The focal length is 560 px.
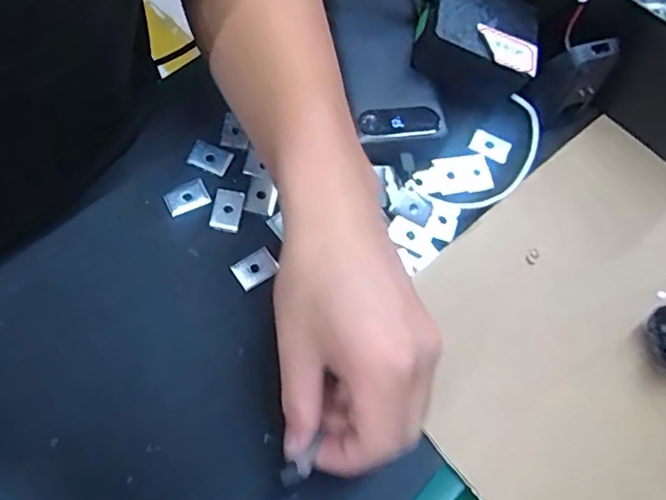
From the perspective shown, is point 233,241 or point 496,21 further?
point 496,21

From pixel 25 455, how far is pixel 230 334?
13.9 centimetres

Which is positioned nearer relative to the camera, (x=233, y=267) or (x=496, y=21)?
(x=233, y=267)

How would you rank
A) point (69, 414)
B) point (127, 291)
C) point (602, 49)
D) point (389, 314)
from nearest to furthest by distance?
point (389, 314) < point (69, 414) < point (127, 291) < point (602, 49)

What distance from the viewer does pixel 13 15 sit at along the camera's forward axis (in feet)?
0.655

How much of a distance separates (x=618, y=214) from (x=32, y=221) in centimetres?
39.7

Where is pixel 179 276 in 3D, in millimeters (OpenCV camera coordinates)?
(-102, 18, 356)

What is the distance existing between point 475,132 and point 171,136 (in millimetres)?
222

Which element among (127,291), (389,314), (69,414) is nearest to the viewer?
(389,314)

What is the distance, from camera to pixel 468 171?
42.5 cm

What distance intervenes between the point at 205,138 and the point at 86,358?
0.173 meters

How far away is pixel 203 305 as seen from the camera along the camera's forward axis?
1.158ft

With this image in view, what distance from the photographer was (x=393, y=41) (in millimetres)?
435

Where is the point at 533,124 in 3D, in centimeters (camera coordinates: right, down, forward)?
(14.2, -9.1, 44.8)

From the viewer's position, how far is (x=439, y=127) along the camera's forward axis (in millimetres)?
419

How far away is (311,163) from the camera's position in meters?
0.271

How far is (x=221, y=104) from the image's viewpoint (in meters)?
0.398

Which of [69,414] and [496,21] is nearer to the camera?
[69,414]

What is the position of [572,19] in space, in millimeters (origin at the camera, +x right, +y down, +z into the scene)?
(161, -159, 433)

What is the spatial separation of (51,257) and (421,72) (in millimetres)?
287

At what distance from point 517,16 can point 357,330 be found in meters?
0.302

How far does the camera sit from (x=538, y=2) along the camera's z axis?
1.445ft

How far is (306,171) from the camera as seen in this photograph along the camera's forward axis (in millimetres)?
270
